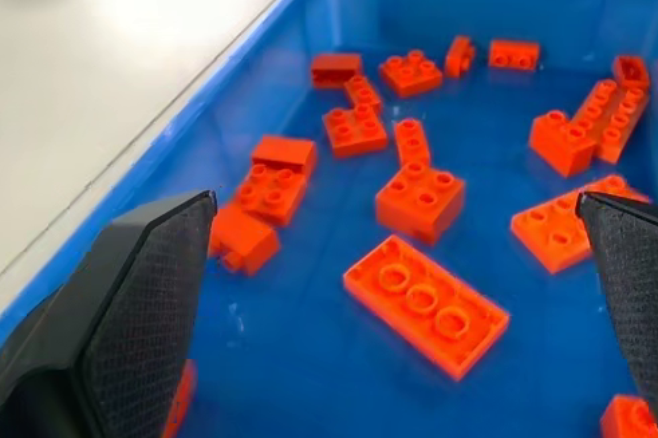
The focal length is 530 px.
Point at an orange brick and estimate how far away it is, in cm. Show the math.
Pixel: (430, 307)
Edges: (366, 256), (486, 350)
Size in pixels = sqrt((486 - 366)^2 + (350 - 256)^2) = 152 px
Actual size ≈ 6.0 cm
Depth = focal length * actual size / size in pixels = 530 * 6.0 / 152 = 20.9 cm
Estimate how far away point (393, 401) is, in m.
0.191
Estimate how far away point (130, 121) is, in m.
0.332
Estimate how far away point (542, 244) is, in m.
0.226
